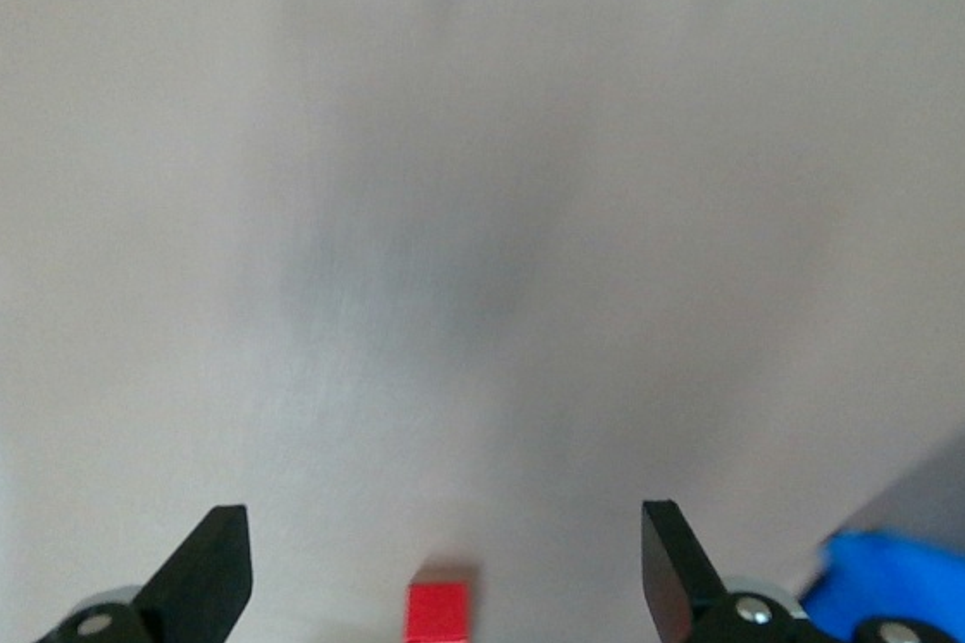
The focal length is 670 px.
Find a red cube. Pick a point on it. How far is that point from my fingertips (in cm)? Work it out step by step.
Where the fingertips would meet: pixel (446, 512), depth ~ 16.4 cm
Red cube: pixel (438, 607), depth ~ 38.2 cm
Forward = object depth - fingertip depth = 38.2 - 16.4 = 21.8 cm
Right of the fingertips ~ -1.9 cm
Down from the fingertips ~ 13.5 cm
Distance = sqrt(forward**2 + right**2 + down**2) = sqrt(21.8**2 + (-1.9)**2 + 13.5**2) = 25.7 cm
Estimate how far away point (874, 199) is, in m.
0.277
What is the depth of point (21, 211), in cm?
27.6
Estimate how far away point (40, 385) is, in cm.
31.9
